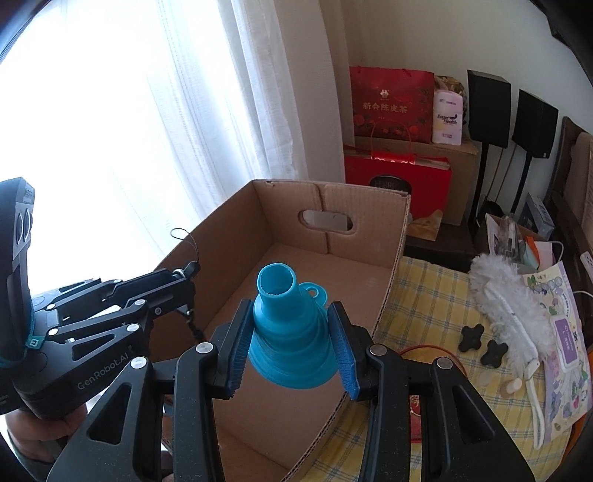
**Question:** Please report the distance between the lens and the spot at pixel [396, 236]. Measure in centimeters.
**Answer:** Its depth is about 29.2cm.

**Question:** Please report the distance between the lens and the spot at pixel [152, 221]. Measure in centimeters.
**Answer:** About 31.3cm from the camera.

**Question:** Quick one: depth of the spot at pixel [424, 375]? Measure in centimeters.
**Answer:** Looks like 6.2cm.

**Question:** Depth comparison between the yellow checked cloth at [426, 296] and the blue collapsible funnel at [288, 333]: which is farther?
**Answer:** The more distant is the yellow checked cloth.

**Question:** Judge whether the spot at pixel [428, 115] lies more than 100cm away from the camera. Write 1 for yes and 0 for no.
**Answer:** 0

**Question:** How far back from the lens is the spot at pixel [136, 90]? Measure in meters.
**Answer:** About 0.196m from the camera.

